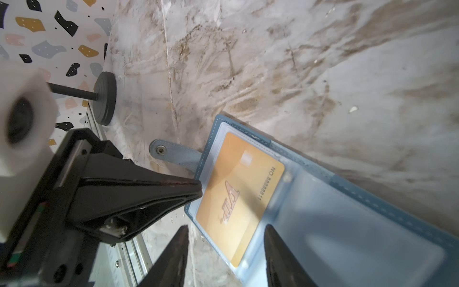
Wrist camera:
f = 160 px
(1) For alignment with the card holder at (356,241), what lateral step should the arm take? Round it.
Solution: Right 7 centimeters.
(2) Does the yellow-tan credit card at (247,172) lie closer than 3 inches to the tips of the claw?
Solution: Yes.
